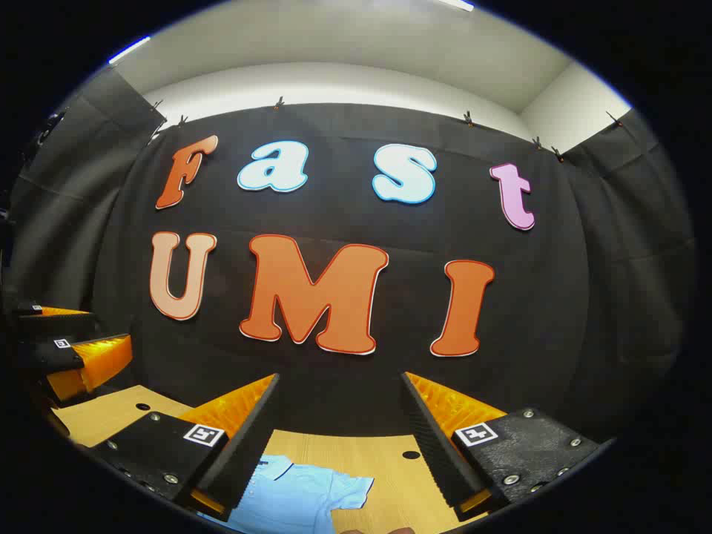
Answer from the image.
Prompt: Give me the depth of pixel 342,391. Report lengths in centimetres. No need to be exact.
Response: Around 56 centimeters.

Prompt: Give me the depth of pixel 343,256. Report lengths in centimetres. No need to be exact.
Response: Around 60 centimeters.

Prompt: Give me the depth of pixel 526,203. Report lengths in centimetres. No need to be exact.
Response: Around 64 centimeters.

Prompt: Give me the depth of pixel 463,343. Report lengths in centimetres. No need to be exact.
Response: Around 58 centimeters.

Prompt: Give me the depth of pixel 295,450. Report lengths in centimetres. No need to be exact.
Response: Around 43 centimeters.

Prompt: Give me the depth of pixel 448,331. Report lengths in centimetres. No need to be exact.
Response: Around 59 centimeters.

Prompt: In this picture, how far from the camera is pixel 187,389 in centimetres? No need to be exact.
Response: Around 52 centimeters.

